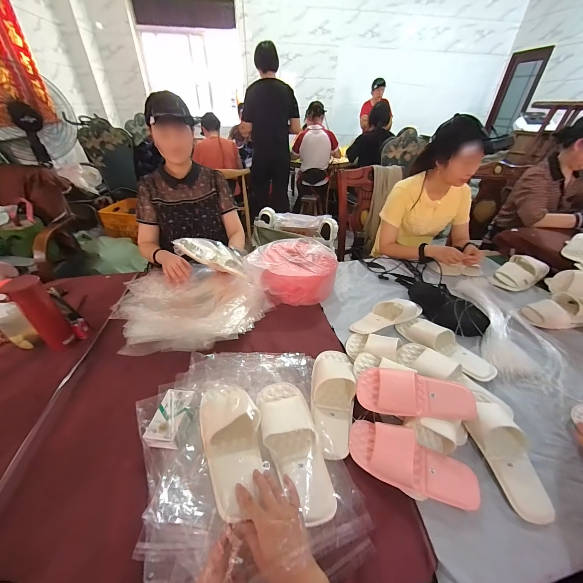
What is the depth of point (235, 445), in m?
0.466
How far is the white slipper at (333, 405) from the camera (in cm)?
61.8
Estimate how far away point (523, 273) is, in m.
0.968
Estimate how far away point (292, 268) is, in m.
0.908
